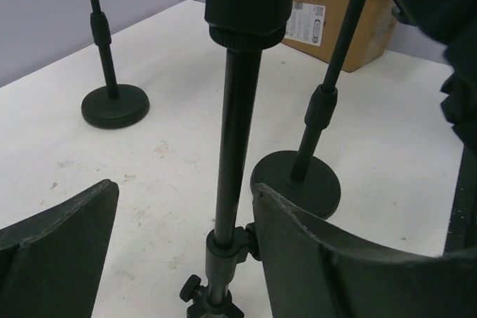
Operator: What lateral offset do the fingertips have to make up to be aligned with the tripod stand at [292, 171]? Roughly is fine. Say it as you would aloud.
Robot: right twelve centimetres
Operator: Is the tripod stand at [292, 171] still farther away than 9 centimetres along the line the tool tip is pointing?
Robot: yes
